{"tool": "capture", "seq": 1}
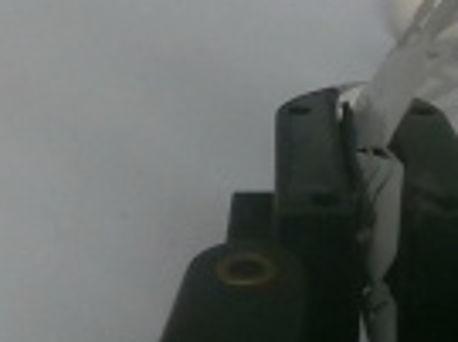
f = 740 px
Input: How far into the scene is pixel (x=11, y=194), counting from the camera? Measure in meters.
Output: 0.181 m.
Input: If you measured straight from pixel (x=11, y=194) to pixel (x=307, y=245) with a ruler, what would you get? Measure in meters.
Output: 0.116 m.
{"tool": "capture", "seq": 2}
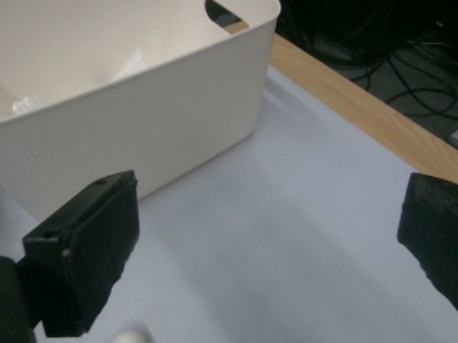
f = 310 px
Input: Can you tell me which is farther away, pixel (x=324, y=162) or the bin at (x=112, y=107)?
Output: Pixel (x=324, y=162).
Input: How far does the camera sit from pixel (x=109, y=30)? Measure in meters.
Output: 0.350 m.
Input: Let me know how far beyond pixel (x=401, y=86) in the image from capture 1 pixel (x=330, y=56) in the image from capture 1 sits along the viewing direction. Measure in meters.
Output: 0.092 m.
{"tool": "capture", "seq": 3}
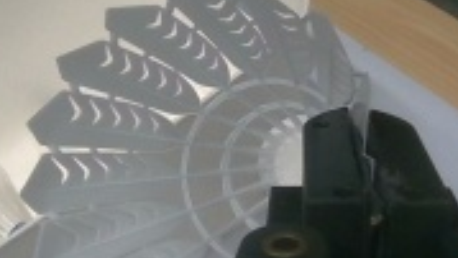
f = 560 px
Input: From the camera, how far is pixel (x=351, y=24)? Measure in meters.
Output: 0.495 m.
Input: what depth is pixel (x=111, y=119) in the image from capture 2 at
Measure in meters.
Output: 0.208 m.
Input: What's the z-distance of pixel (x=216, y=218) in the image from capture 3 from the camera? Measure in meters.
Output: 0.160 m.
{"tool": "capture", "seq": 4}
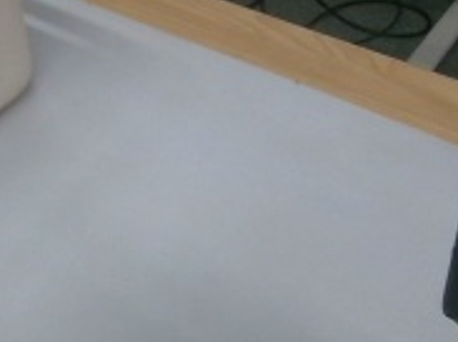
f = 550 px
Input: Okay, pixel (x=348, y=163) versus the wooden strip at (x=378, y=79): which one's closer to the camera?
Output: Pixel (x=348, y=163).
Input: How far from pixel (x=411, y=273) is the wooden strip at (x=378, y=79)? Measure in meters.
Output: 0.195 m.
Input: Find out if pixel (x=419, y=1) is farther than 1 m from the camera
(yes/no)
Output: Yes.
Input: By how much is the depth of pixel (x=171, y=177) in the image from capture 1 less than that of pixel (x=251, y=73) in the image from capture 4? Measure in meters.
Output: 0.232 m.
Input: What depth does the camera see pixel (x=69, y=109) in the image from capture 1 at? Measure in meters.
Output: 0.191 m.
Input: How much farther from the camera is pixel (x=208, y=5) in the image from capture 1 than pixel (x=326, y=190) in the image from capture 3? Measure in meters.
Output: 0.123 m.
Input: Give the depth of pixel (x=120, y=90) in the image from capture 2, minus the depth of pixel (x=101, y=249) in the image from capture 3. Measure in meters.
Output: 0.040 m.
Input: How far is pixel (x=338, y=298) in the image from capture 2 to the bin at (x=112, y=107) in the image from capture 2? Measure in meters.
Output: 0.231 m.
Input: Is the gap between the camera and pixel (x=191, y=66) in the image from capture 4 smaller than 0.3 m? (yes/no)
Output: No.
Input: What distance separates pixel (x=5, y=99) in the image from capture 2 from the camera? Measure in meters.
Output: 0.325 m.
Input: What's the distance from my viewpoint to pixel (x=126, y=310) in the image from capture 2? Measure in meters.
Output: 0.249 m.
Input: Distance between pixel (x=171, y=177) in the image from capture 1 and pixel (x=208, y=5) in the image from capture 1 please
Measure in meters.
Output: 0.054 m.
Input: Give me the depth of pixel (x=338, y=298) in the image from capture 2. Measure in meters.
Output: 0.260 m.
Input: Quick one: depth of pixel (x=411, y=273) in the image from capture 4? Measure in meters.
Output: 0.308 m.
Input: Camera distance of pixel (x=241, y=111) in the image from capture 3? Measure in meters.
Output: 0.167 m.
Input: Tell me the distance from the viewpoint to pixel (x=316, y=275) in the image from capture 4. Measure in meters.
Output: 0.301 m.
